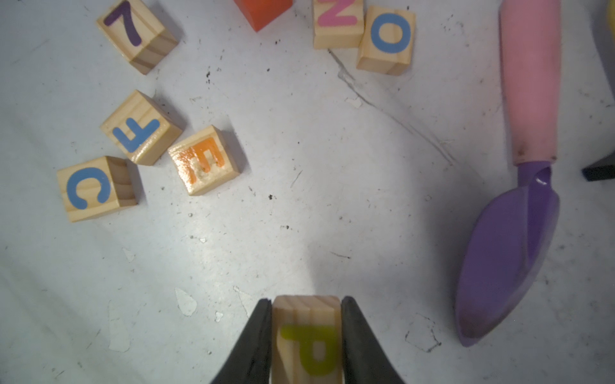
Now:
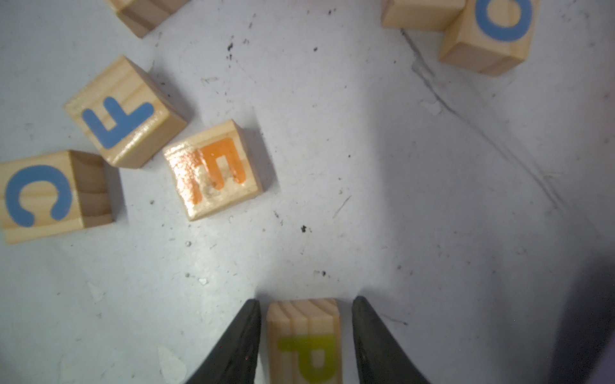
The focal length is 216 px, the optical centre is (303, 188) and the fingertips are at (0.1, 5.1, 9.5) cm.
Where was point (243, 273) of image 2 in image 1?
[231, 232]
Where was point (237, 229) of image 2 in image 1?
[224, 202]
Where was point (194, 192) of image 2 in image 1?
[191, 176]
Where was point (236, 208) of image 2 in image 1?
[222, 187]
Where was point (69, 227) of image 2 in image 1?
[110, 207]
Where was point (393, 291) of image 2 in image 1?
[338, 235]
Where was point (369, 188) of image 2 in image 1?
[314, 163]
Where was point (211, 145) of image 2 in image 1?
[199, 143]
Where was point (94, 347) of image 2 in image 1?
[130, 293]
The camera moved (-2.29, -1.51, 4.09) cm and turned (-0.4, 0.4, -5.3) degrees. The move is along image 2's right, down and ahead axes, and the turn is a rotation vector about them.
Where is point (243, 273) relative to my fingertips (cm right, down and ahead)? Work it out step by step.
Same point in image 1: (231, 232)
Lens distortion: small
Corrected for the turn = (231, 232) rotated by (0.4, -0.4, 5.3) degrees = (226, 224)
Parallax in y = 224 - 273 = -49 px
Pixels from centre = 224 - 188 = 36 px
Depth = (focal length · move down - pixels from centre · move ahead) / parallax = (216 · (-1.51) - 36 · 4.09) / (-49) = (-326.16 - 147.24) / (-49) = -473.4 / (-49) = 9.7 cm
Right of the camera ≈ -2.7 cm
Down from the camera ≈ 3.5 cm
Offset = (right, down, depth) - fingertips = (-2.7, 3.5, 9.7) - (0.1, 5.1, 9.5) = (-2.8, -1.6, 0.2) cm
Would closing now pinch that exact spot? maybe
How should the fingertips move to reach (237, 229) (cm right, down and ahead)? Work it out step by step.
Same point in image 1: (224, 202)
Lens distortion: small
Corrected for the turn = (224, 202) rotated by (0.4, -0.4, 5.3) degrees = (221, 193)
Parallax in y = 193 - 229 = -36 px
Pixels from centre = 193 - 188 = 5 px
Depth = (focal length · move down - pixels from centre · move ahead) / parallax = (216 · (-1.51) - 5 · 4.09) / (-36) = (-326.16 - 20.45) / (-36) = -346.61 / (-36) = 9.6 cm
Right of the camera = (x - centre x) · depth / focal length = (237 - 303) · 9.6 / 216 = -2.9 cm
Down from the camera = (y - centre y) · depth / focal length = (229 - 188) · 9.6 / 216 = 1.8 cm
Offset = (right, down, depth) - fingertips = (-2.9, 1.8, 9.6) - (0.1, 5.1, 9.5) = (-3.0, -3.3, 0.1) cm
Would closing now pinch that exact spot? no
